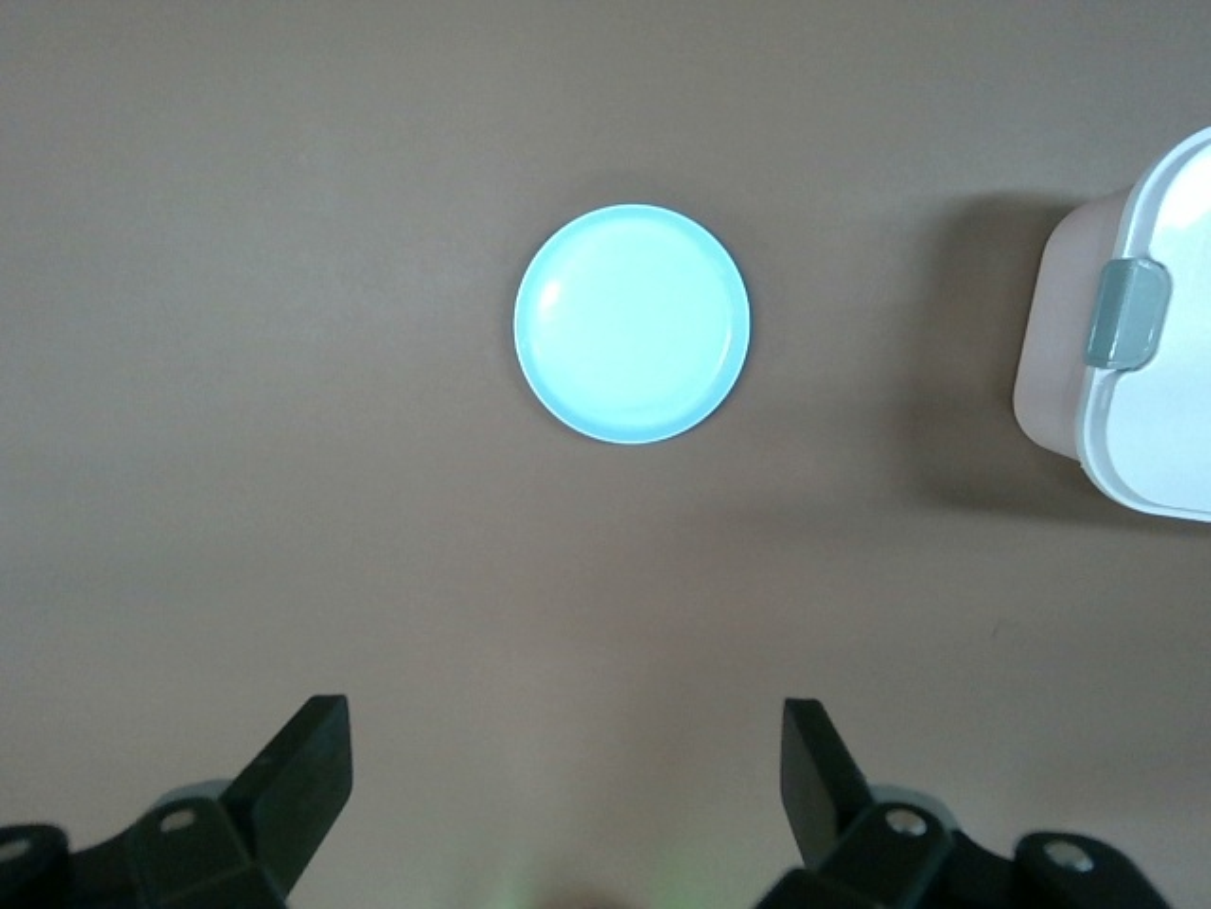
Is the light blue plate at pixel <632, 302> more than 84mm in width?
yes
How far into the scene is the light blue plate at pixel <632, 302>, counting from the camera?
~58.6cm
